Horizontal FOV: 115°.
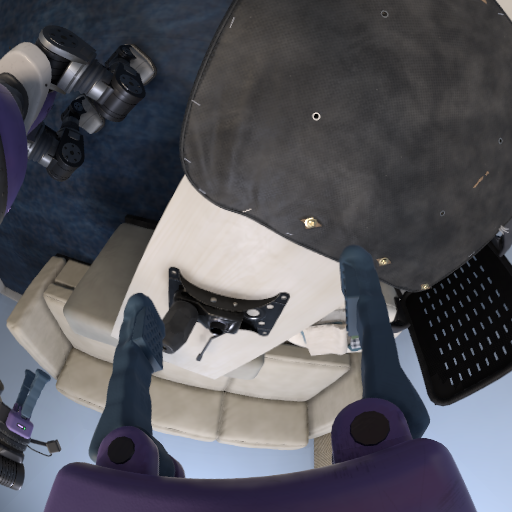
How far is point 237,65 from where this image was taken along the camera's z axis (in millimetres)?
222

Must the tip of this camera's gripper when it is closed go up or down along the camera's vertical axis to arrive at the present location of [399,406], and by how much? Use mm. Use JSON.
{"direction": "down", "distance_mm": 18}

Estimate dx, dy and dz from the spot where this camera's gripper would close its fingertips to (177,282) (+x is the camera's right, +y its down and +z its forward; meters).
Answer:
(-0.168, 0.039, 0.412)

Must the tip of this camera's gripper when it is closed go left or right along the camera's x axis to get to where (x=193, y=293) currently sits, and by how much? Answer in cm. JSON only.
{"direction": "left", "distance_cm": 12.9}

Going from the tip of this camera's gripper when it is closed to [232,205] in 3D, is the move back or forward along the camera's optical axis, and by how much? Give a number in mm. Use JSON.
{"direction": "forward", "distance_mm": 206}

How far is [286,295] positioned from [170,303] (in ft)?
0.932

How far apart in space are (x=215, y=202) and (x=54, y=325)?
178.6 cm

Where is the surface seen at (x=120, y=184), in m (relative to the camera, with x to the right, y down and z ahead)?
(-0.679, -0.358, 1.121)

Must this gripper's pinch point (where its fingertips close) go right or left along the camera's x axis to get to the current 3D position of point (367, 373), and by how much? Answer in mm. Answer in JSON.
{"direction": "right", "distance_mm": 37}

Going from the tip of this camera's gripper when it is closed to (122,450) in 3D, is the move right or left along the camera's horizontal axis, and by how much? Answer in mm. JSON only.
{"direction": "left", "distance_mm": 30}

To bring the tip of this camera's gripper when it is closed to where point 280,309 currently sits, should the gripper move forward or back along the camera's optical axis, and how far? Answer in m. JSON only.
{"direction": "forward", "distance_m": 0.448}

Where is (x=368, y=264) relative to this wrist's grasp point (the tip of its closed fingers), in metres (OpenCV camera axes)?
(0.057, -0.016, -0.025)

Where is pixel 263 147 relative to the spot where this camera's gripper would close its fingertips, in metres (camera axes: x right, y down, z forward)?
(0.015, -0.150, 0.153)

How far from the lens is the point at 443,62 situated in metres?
0.181

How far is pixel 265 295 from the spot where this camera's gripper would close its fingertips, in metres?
0.429

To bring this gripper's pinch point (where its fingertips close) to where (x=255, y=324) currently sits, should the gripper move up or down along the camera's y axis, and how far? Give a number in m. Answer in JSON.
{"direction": "down", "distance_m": 0.153}

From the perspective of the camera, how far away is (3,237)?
1423 millimetres

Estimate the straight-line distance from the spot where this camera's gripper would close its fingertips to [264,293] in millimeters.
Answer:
424

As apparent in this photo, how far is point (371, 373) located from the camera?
0.200ft

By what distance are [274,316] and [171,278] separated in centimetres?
25.7
